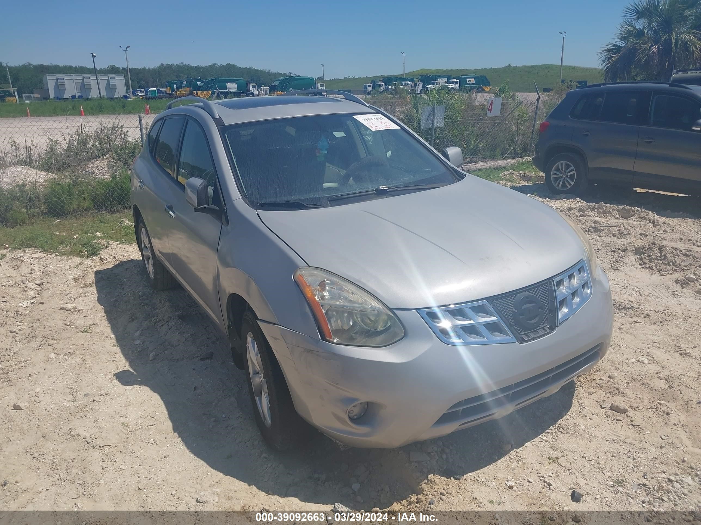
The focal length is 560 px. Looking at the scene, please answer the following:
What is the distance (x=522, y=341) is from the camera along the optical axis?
259cm

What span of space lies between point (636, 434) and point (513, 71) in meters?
83.9

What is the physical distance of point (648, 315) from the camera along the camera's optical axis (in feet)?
14.9

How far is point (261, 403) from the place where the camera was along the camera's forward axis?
10.3 feet

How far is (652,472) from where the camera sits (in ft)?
9.20

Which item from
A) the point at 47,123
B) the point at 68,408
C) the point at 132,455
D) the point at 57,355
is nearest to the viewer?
the point at 132,455

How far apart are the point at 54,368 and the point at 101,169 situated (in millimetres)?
7157

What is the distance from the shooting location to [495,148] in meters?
14.3

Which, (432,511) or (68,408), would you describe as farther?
(68,408)

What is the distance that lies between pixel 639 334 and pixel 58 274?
587cm

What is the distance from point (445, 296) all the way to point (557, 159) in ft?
26.2

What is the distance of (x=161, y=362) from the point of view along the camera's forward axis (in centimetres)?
434

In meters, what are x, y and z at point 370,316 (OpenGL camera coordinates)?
(0.09, -0.24, -2.54)

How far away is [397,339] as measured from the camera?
8.17 ft

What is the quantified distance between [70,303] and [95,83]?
61.0 m

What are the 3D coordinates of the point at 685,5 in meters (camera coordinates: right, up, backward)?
(12.19, 9.39, -20.48)

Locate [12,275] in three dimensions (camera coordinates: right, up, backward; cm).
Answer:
(-373, -15, -620)

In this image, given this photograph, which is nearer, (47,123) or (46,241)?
(46,241)

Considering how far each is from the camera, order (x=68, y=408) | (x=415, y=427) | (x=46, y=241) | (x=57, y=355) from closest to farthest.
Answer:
(x=415, y=427) < (x=68, y=408) < (x=57, y=355) < (x=46, y=241)

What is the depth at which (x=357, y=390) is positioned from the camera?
2465 millimetres

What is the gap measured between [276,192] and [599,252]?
416 centimetres

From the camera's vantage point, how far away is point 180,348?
4.55m

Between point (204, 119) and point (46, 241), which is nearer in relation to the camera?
point (204, 119)
